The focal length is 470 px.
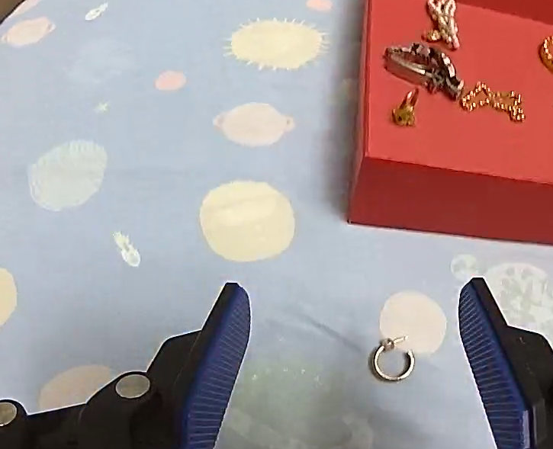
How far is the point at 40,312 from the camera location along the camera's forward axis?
19.3 cm

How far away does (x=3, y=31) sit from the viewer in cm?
30.6

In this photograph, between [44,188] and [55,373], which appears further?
[44,188]

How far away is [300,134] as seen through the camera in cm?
25.4

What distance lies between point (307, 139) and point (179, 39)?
0.124m

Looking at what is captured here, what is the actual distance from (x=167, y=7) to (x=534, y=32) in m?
0.298

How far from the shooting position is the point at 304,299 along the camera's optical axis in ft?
0.664

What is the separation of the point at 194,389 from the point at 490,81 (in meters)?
0.292

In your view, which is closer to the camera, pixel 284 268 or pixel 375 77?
pixel 284 268

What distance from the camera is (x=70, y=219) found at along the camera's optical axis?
0.220m

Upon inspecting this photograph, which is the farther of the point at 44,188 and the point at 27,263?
the point at 44,188

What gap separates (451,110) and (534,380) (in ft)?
0.752

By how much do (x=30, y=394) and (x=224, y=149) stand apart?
0.511ft

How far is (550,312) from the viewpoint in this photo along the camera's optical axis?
0.196 metres

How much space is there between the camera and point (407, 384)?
181mm

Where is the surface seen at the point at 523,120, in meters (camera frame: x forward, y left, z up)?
(0.270, -0.159, 0.066)

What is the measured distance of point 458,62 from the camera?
29.9cm

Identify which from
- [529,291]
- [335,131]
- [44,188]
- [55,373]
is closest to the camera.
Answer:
[55,373]

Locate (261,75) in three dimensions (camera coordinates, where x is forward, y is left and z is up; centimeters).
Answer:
(28.1, 1.1, 9.1)

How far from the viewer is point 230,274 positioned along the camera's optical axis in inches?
8.19

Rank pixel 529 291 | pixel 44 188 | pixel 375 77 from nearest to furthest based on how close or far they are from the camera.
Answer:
pixel 529 291
pixel 44 188
pixel 375 77

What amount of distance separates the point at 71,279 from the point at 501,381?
18.3cm

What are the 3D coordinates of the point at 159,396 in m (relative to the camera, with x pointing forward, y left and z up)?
(0.082, 0.022, -0.032)
